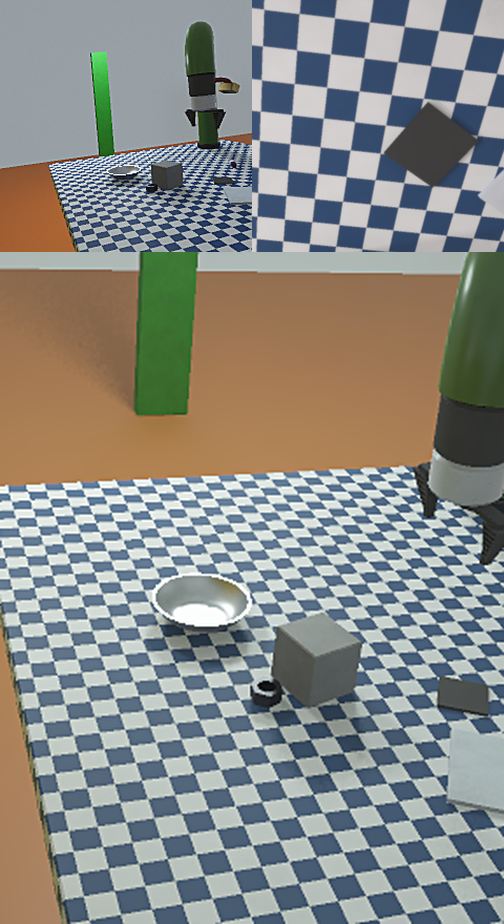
I want to know how far the tile seen at (430, 145) is from the surface at (495, 81). Roughly is fine. 6 cm
Give me the depth of the tile seen at (430, 145). Roughly is fine. 24 cm
Report the depth value at the surface at (292, 150). Roughly is fine. 23 cm
For this image, determine the depth of the surface at (350, 83). Roughly is fine. 22 cm
